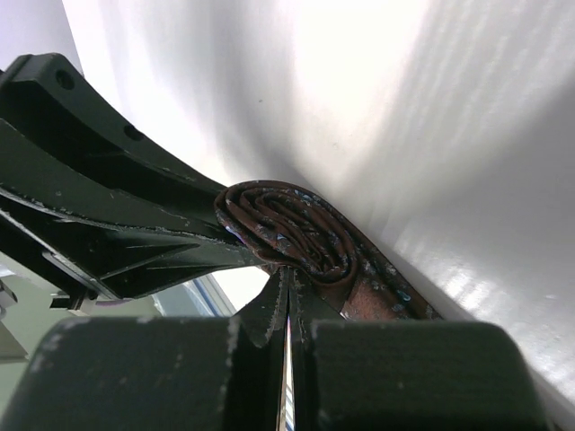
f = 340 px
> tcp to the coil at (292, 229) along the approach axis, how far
1.1cm from the fingertips.
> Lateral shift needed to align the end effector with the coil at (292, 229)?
That's 0.3cm right.
